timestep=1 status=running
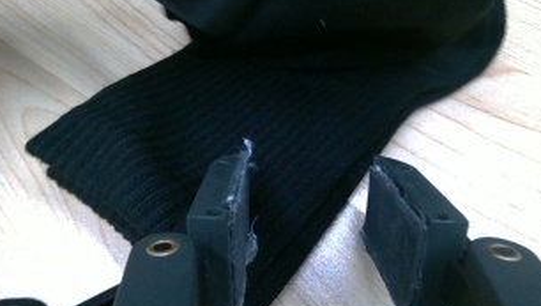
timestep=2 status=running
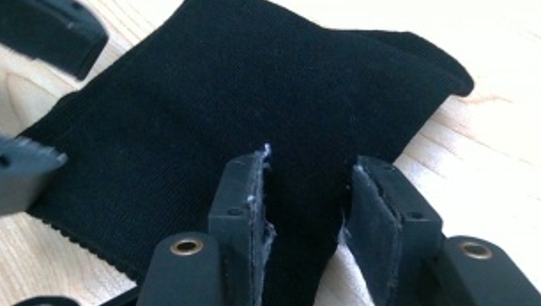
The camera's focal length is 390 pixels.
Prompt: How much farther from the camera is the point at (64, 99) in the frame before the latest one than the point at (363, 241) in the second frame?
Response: 5.8 cm.

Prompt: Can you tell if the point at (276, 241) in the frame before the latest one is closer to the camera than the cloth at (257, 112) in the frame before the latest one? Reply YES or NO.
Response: YES.

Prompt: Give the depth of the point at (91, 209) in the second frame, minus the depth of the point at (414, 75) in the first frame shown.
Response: -3.0 cm.

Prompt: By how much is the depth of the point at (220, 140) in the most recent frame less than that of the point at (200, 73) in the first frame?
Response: 2.9 cm.

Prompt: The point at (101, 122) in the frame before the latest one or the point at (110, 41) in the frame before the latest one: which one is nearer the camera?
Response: The point at (101, 122) in the frame before the latest one.

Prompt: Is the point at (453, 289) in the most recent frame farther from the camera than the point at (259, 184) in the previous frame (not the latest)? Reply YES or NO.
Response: NO.

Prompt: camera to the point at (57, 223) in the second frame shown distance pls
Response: About 11.1 cm.

